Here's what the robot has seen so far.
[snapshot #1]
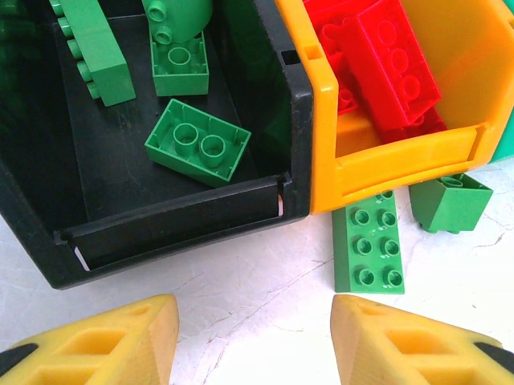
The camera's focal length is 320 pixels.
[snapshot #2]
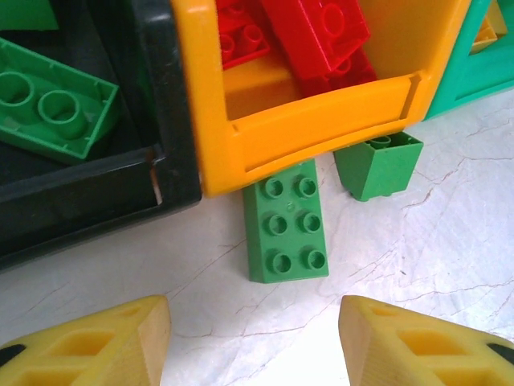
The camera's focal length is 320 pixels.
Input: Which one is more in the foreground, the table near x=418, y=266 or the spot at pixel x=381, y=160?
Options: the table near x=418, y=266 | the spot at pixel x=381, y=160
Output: the spot at pixel x=381, y=160
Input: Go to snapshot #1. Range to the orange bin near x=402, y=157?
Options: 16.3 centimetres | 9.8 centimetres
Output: 16.3 centimetres
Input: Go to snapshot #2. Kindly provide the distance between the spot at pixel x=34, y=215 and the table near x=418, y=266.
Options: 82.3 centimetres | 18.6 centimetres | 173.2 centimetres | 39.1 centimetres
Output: 18.6 centimetres
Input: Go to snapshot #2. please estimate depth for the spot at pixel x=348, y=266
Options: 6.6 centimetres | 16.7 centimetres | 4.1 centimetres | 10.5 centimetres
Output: 16.7 centimetres
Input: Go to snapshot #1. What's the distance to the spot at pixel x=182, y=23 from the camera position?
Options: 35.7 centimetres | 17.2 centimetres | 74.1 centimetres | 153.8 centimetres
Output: 17.2 centimetres
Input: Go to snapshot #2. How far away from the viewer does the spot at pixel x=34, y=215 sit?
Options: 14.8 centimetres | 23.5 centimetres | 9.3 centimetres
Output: 9.3 centimetres
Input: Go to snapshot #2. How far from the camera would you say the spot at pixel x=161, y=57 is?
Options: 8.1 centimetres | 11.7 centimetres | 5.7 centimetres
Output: 8.1 centimetres
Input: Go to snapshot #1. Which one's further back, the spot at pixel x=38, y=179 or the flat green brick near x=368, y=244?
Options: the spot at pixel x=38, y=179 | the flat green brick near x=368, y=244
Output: the flat green brick near x=368, y=244
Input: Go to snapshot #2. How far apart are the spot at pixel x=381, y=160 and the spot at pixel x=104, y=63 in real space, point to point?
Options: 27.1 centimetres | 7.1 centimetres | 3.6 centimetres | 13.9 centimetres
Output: 13.9 centimetres
